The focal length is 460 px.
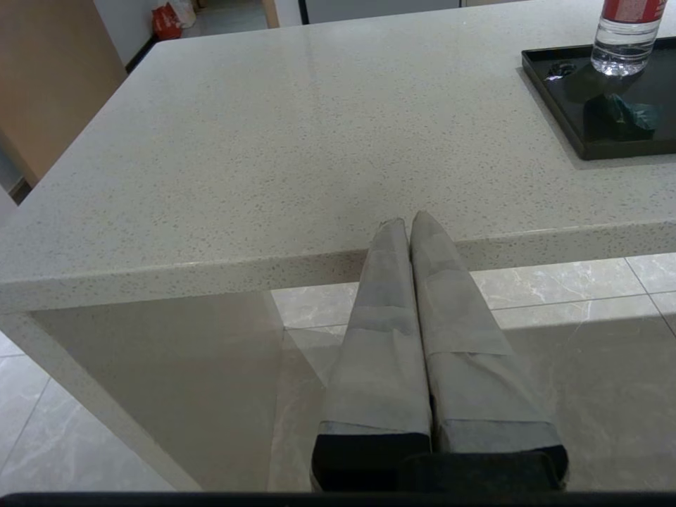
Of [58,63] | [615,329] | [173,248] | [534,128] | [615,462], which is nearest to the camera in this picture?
[173,248]

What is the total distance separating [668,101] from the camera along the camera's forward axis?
480 mm

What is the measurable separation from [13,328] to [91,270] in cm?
13.1

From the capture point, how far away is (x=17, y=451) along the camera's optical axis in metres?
1.309

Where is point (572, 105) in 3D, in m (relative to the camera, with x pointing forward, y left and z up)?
(0.499, -0.264, 0.166)

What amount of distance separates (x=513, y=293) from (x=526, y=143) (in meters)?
1.021

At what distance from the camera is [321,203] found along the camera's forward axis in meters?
0.424

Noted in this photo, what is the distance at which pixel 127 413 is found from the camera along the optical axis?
567 millimetres

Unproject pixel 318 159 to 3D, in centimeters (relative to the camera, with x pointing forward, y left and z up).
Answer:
(48.4, 1.9, 9.9)

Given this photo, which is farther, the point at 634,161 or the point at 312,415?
the point at 312,415

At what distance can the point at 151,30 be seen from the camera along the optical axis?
3.626 m

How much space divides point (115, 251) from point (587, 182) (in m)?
0.427

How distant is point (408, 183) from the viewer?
0.434 meters

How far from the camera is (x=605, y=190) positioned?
39.2cm

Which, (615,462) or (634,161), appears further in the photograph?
(615,462)

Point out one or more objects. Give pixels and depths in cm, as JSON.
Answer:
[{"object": "cream counter", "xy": [337, 105], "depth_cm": 56.9}]

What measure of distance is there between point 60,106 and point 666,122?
96.44 inches

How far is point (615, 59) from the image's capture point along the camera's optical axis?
523 millimetres
